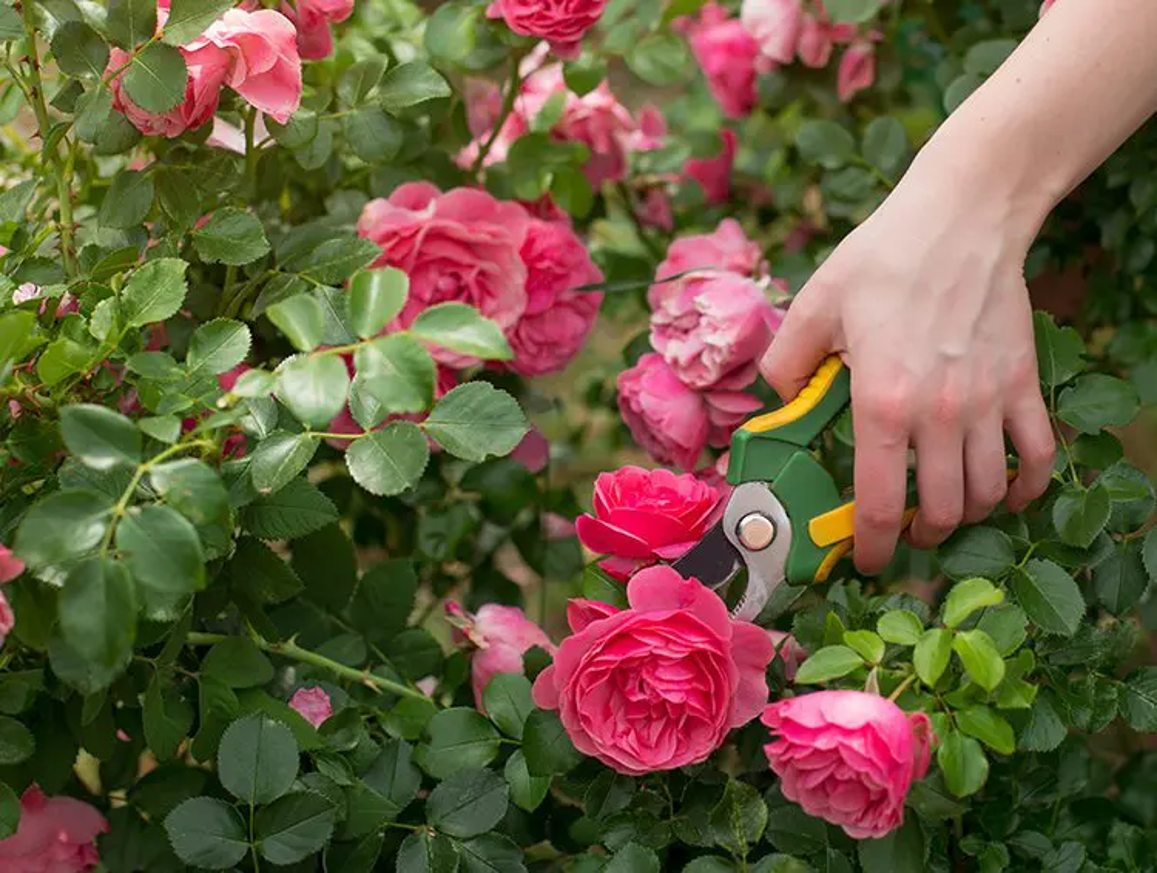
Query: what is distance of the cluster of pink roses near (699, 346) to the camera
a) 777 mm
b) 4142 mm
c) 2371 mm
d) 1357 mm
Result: a
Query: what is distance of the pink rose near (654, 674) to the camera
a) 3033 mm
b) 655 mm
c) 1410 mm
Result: b
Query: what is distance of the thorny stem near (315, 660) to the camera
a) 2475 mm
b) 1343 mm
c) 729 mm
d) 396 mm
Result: c
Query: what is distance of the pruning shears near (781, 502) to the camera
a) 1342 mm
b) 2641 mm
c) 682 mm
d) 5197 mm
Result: c
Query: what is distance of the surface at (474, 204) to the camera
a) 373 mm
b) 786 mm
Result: b
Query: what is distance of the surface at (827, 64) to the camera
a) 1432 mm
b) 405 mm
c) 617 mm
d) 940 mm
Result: d
